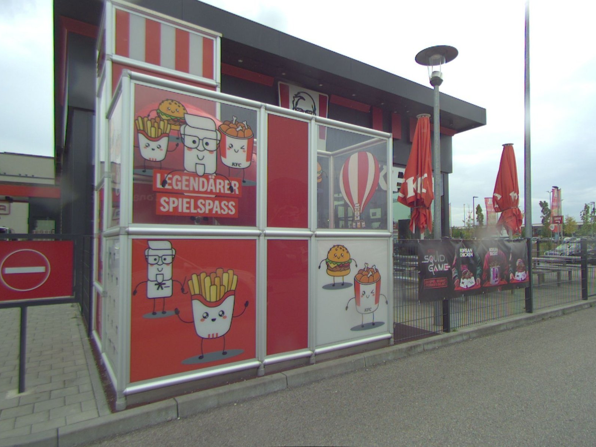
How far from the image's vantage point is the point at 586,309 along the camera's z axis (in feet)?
21.9

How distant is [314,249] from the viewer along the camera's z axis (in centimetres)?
396

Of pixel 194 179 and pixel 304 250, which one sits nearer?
pixel 194 179

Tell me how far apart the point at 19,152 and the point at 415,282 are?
46.5 m

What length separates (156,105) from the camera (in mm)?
3110

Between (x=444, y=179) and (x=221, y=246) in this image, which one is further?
(x=444, y=179)

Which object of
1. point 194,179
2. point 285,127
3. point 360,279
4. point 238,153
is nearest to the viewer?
point 194,179

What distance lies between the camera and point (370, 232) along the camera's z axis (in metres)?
4.38

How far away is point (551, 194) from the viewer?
34.4 meters

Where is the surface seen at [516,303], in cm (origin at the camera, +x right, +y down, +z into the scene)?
(417, 146, 681)

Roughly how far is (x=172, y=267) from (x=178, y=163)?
2.93 feet

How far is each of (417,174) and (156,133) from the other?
22.7ft

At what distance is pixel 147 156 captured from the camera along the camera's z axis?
3.09 metres

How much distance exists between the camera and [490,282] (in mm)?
5730

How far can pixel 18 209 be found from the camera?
35.3 metres

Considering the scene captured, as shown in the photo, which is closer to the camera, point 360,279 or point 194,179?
point 194,179

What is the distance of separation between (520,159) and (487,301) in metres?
2.71

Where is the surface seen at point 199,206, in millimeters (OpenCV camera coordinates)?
(-881, -144, 3315)

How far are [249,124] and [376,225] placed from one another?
1.91 m

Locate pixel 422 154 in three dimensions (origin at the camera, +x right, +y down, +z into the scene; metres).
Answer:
(3.01, -1.59, 8.73)

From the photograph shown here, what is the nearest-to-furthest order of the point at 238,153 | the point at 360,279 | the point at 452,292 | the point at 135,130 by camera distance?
the point at 135,130, the point at 238,153, the point at 360,279, the point at 452,292

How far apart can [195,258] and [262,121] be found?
142cm

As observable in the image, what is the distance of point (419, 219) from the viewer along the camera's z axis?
877 centimetres
